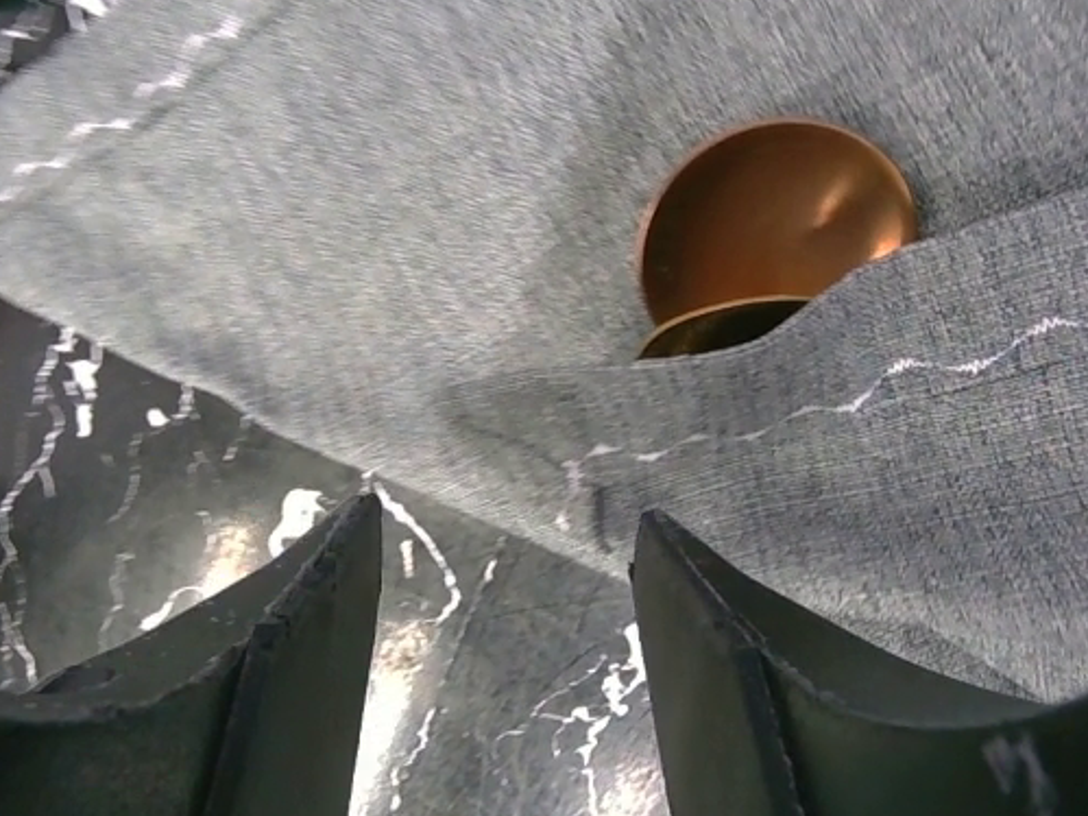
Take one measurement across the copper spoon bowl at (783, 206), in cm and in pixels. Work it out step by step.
Physical span ≈ 4.7 cm
Edge pixels: (644, 292), (876, 151)
Apparent span = √((876 − 644)² + (292 − 151)²) = 271 px
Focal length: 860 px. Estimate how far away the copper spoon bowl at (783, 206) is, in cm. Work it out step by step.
Distance from the camera = focal length × physical span ÷ apparent span = 860 × 4.7 ÷ 271 = 14.9 cm
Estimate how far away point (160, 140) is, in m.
0.227
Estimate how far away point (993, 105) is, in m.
0.148
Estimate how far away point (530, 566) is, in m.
0.215
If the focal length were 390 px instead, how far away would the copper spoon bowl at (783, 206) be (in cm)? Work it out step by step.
Distance from the camera = focal length × physical span ÷ apparent span = 390 × 4.7 ÷ 271 = 6.8 cm
